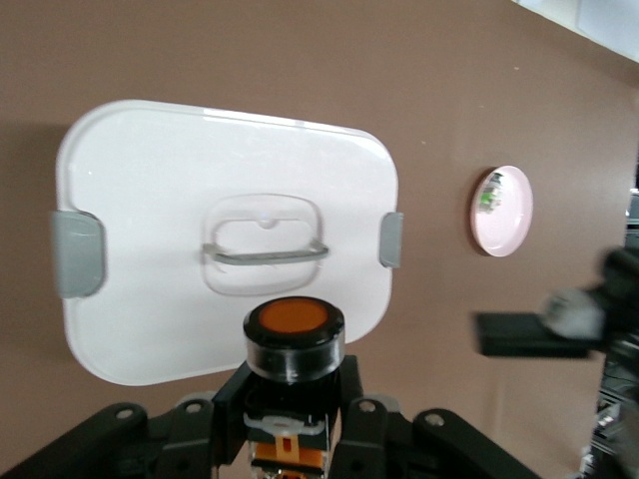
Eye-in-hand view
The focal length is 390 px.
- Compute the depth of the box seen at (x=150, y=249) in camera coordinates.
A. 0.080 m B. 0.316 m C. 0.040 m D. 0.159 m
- B.
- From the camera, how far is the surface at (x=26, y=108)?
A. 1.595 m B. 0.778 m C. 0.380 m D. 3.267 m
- C.
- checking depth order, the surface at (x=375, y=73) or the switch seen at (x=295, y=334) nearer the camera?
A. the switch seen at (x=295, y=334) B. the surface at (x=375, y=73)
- A.
